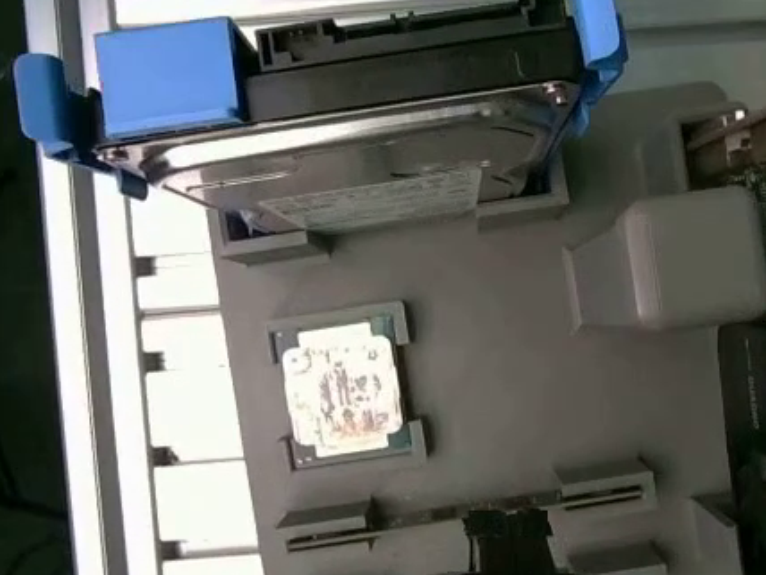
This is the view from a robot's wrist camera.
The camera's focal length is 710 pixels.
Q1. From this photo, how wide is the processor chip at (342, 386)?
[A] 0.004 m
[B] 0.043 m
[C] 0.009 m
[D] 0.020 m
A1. [B] 0.043 m

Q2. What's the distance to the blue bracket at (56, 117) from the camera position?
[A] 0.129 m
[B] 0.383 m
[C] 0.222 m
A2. [A] 0.129 m

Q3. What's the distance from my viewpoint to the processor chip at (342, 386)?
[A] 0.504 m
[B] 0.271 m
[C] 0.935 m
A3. [B] 0.271 m

